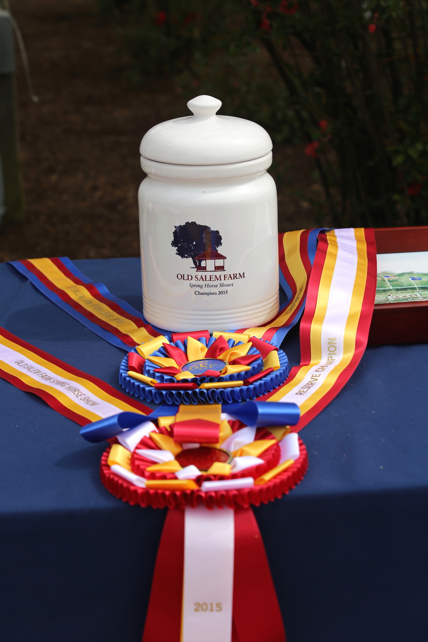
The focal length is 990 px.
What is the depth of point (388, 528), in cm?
91.1
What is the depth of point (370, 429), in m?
0.985
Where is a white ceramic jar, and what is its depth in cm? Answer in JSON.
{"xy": [207, 223], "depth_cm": 110.4}
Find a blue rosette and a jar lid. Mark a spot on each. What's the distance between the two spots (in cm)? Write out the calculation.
Blue rosette: pixel (208, 392), depth ≈ 102.1 cm
Jar lid: pixel (205, 138), depth ≈ 108.6 cm
Offset across the image ≈ 27.3 cm
Depth offset = 108.6 − 102.1 = 6.5 cm
Distance = √(offset across the image² + depth offset²) = √(27.3² + 6.5²) = 28.1 cm
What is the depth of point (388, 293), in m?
1.173
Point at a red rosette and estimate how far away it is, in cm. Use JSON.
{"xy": [200, 496], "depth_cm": 87.2}
